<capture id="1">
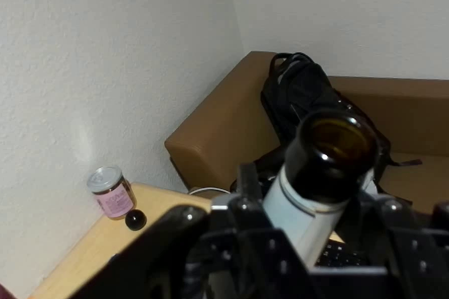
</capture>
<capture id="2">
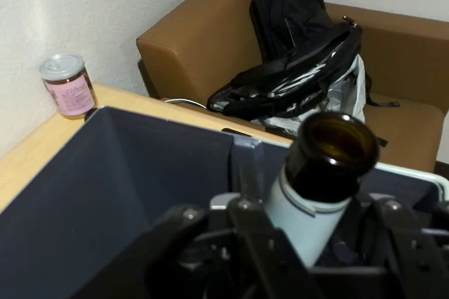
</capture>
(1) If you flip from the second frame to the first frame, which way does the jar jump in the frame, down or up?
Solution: Down.
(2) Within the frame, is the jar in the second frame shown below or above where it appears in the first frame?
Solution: Above.
